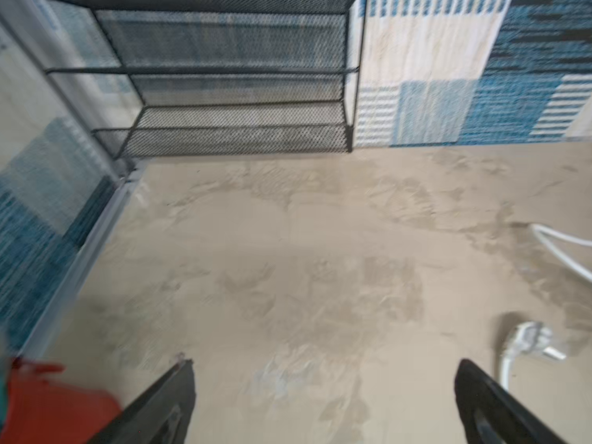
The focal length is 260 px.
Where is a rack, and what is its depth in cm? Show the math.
Position in the image: (232, 64)
Endpoints: (47, 74), (347, 74)
Span in the image = 347 - 47 = 300 px
Real span ~ 39.3 cm
Depth = focal length * real span / span in the image = 260 * 39.3 / 300 = 34.1 cm
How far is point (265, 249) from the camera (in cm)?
35.7
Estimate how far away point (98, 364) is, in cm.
27.6
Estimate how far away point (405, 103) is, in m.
0.434
